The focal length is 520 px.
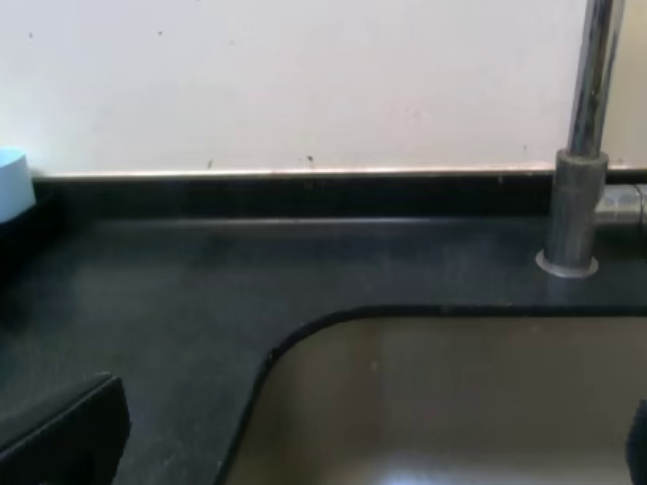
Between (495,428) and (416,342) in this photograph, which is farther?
(416,342)

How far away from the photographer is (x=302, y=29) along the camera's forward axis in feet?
1.464

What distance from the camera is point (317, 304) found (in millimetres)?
391

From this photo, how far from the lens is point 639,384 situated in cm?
33.5

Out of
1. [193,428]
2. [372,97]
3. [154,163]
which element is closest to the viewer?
[193,428]

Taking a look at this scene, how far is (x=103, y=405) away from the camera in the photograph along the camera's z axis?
94mm

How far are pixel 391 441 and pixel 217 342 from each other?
0.134 m

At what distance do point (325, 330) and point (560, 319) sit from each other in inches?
6.56

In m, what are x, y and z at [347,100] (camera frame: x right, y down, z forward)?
(0.023, -0.129, 0.468)

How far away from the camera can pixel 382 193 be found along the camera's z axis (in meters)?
0.487

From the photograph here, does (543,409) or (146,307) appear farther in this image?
(146,307)

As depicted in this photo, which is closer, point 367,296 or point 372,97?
point 367,296

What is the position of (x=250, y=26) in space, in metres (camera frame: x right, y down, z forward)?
(-0.062, -0.188, 0.452)

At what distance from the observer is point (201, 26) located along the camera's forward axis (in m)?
0.459

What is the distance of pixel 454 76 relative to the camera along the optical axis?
1.454 ft

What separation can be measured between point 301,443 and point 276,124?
0.946 feet

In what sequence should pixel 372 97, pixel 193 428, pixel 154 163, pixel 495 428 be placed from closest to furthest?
pixel 193 428 → pixel 495 428 → pixel 372 97 → pixel 154 163

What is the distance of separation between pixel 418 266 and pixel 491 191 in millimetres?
111

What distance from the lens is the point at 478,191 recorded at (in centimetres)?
47.0

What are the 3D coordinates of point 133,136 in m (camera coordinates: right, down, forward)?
(-0.181, -0.102, 0.517)

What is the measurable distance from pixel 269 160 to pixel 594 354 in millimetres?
329

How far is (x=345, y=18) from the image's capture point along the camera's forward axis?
0.437 meters

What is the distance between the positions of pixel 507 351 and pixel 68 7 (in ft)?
1.520
